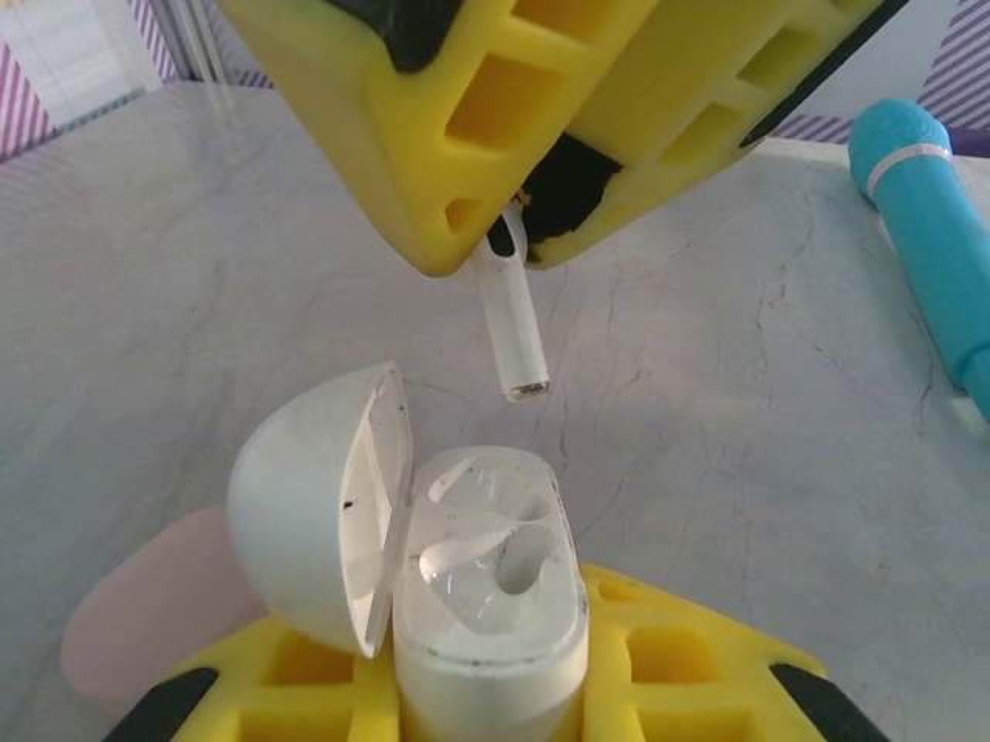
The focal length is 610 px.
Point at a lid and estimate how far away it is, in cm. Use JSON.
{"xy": [317, 495], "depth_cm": 5.6}
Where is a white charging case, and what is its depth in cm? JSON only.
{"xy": [455, 552], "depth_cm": 6.9}
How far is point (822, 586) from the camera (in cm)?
18.2
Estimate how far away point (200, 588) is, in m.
0.17
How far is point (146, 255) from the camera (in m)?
0.34
